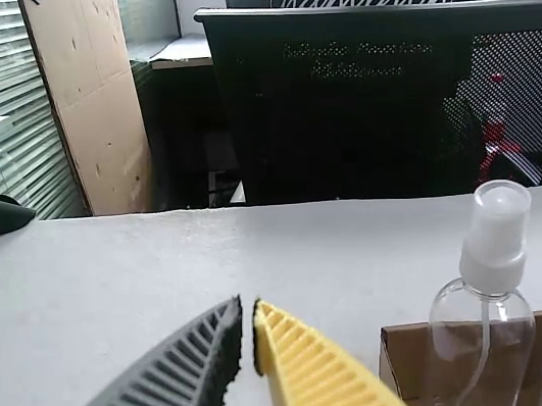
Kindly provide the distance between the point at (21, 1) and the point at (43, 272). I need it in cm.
98 cm
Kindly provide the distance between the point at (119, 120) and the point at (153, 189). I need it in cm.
38 cm
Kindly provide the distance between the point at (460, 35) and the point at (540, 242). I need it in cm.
26 cm
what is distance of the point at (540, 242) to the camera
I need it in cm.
48 cm
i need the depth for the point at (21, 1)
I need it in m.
1.17 m
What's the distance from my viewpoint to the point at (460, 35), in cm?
56 cm
